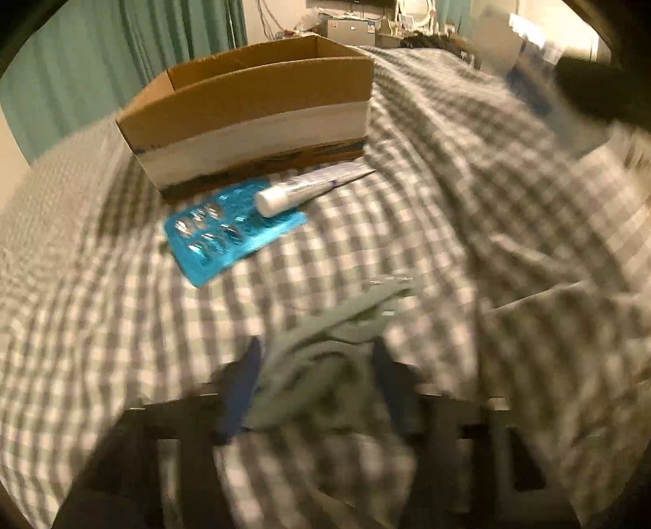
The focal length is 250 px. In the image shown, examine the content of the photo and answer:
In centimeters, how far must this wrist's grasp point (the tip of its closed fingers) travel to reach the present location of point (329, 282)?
4.3

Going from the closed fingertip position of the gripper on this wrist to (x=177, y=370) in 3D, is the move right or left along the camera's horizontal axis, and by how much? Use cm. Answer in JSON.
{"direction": "left", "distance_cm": 7.8}

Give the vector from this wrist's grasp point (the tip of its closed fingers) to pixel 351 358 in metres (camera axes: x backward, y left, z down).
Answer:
(0.005, -0.019, 0.007)

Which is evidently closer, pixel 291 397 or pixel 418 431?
pixel 418 431

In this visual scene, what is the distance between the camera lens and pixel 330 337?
0.134 m

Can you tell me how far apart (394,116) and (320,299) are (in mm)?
258

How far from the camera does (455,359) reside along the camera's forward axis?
118mm

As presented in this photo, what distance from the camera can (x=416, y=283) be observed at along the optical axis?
0.503ft

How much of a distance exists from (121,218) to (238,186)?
0.449ft

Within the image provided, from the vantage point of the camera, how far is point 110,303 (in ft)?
0.443

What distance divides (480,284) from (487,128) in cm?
16.3

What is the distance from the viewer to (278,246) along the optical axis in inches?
6.70

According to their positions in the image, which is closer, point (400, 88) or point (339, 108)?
point (339, 108)

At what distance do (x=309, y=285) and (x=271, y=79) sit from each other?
0.159 metres

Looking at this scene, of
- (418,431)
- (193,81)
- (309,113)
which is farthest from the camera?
(193,81)

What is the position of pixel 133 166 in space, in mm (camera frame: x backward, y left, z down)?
(-239, 239, -148)

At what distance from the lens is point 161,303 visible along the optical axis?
5.62 inches

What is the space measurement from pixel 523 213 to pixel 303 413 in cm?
19.9

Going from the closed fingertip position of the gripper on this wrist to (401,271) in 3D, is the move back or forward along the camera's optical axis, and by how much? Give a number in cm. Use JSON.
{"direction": "forward", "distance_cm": 2.8}

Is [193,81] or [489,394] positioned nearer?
[489,394]

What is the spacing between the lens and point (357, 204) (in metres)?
0.187

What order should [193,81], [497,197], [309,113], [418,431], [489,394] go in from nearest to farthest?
1. [418,431]
2. [489,394]
3. [497,197]
4. [309,113]
5. [193,81]

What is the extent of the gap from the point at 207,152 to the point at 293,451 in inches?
8.92

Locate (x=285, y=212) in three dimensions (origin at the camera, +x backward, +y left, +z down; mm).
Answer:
(-185, 23, -50)

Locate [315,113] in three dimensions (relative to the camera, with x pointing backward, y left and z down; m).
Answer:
(-0.180, 0.000, -0.141)

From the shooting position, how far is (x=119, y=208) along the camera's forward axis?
202 millimetres

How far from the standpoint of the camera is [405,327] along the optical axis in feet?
0.447
